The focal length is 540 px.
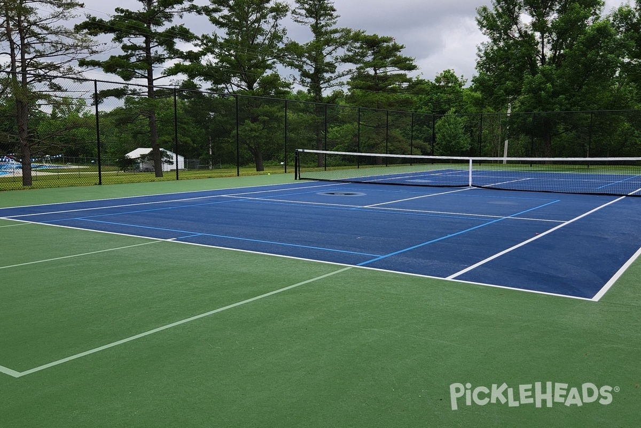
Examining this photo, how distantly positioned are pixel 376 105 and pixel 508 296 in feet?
124

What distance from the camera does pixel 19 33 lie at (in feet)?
61.7

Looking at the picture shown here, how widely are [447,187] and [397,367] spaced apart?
15.4 meters

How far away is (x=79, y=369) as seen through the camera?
342 cm

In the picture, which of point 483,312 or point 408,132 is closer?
point 483,312

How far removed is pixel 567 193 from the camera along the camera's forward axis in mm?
15953

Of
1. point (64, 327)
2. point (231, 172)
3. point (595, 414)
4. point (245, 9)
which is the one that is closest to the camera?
point (595, 414)

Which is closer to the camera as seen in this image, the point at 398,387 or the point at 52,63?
the point at 398,387

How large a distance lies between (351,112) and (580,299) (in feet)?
99.6

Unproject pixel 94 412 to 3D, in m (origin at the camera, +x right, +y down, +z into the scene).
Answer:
(-1.20, 1.05, 2.84)

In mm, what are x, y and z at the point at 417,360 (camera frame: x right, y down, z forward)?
(642, 962, 3525)

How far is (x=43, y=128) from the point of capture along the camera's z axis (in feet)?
61.1

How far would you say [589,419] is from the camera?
2.76 metres

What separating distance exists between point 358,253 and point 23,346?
4200 mm

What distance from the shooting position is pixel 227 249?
7297mm

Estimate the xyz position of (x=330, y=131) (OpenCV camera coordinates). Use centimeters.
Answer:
(73, -576, 3759)

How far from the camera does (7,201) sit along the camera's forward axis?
1366 centimetres

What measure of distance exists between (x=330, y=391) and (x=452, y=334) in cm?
132

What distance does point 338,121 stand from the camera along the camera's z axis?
34.9 m

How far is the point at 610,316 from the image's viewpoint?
443cm

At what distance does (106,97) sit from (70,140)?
233 inches

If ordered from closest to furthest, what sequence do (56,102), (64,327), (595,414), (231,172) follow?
(595,414), (64,327), (56,102), (231,172)
